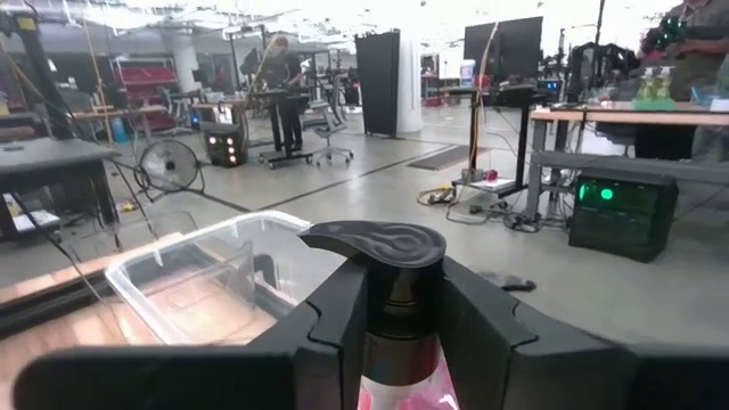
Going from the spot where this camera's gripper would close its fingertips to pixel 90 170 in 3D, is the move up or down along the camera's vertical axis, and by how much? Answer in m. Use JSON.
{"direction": "up", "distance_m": 0.111}

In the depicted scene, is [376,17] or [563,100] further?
[376,17]

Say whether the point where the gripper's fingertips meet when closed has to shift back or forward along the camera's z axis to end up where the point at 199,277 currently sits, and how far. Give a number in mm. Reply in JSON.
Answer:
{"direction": "forward", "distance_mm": 299}

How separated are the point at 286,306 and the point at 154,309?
0.209 meters

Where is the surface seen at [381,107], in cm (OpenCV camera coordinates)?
(25.6, -150.7, 563.5)

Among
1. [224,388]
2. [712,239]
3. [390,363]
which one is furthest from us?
[712,239]

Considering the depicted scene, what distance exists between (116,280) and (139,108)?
5.501m

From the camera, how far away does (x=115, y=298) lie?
1.732 ft

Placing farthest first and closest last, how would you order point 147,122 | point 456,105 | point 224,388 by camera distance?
1. point 456,105
2. point 147,122
3. point 224,388

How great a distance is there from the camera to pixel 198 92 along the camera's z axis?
16.368ft

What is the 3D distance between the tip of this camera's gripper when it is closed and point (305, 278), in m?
0.329

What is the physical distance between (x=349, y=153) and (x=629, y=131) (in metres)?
3.091

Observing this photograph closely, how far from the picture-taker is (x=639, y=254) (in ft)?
6.987

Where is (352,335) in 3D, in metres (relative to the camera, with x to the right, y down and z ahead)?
(-0.002, 0.025, 0.070)

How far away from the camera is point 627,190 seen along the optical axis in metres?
2.113

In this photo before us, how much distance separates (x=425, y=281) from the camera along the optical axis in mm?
92

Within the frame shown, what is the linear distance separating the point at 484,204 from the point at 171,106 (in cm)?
432.1

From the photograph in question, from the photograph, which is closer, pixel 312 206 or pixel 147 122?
pixel 312 206

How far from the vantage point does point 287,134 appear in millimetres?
4710

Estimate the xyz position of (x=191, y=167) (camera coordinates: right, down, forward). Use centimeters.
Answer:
(-174.5, -38.5, 370.9)

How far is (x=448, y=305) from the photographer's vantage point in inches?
3.44

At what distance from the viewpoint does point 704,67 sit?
226.1 centimetres

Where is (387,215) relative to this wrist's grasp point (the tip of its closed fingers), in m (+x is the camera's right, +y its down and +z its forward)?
(0.180, 0.061, 2.878)

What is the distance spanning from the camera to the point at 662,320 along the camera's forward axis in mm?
1643

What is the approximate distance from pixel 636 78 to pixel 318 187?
2.709 meters

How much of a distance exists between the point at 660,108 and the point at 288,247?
2.512 m

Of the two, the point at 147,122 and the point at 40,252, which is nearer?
the point at 40,252
